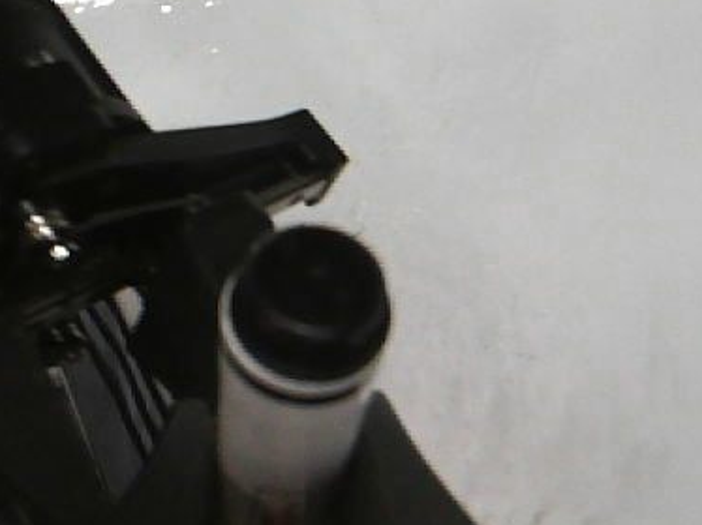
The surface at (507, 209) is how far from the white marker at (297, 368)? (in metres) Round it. Around 0.23 metres.
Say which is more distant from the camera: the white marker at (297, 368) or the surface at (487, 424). the surface at (487, 424)
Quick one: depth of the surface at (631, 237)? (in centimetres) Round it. The depth is 28 centimetres.
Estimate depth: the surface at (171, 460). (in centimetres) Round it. 9 centimetres or so.
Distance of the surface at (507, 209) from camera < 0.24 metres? no
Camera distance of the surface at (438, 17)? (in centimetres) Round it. It's 36 centimetres away.
